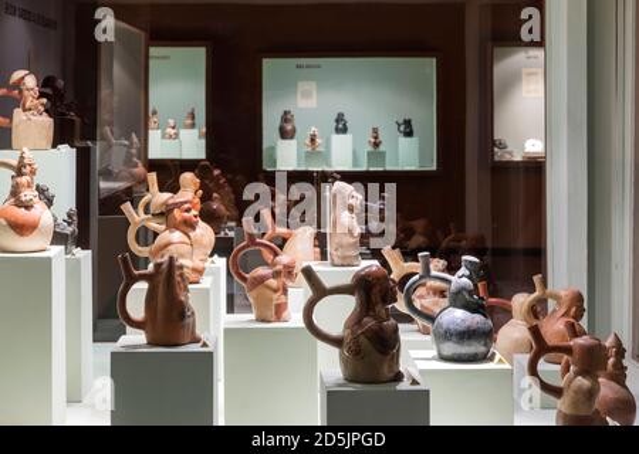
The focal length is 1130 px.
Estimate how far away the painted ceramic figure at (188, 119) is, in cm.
502.7
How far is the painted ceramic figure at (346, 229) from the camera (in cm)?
432.4
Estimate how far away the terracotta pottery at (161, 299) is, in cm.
331.6
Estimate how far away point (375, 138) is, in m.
4.984
